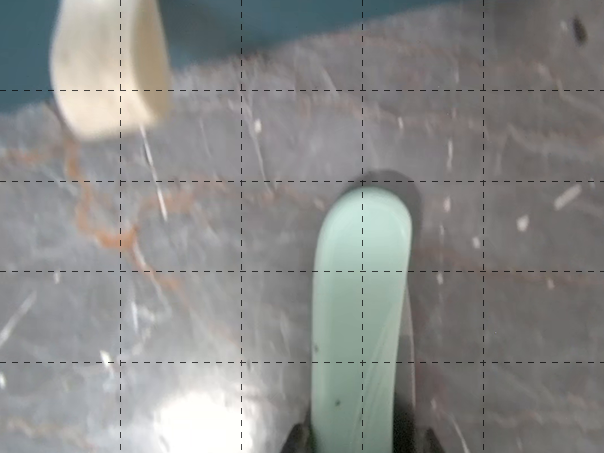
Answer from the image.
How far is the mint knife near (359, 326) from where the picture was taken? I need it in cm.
8.9 cm
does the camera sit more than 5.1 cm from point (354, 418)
Yes
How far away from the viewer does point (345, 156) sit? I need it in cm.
9.4 cm
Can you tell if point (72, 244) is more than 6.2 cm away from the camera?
Yes
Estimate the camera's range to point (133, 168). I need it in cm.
10.4 cm
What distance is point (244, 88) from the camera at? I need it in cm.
9.9 cm
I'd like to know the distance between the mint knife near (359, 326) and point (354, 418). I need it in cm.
2.0 cm
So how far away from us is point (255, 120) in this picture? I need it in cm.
9.9 cm
